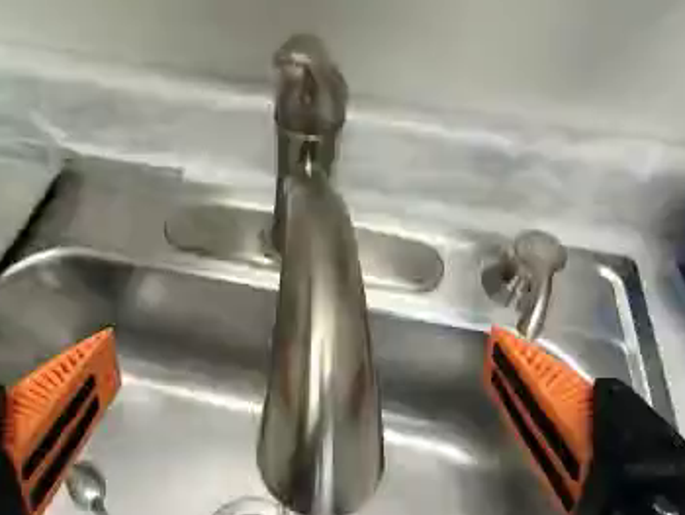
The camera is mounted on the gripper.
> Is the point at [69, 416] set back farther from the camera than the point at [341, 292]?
no
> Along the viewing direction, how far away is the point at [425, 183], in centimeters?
45.7
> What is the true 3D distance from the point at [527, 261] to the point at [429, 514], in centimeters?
30.8
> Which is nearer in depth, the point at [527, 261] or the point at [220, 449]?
point at [527, 261]
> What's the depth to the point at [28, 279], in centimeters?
40.6
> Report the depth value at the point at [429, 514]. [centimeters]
52.5
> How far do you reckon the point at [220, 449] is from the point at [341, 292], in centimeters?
42.7
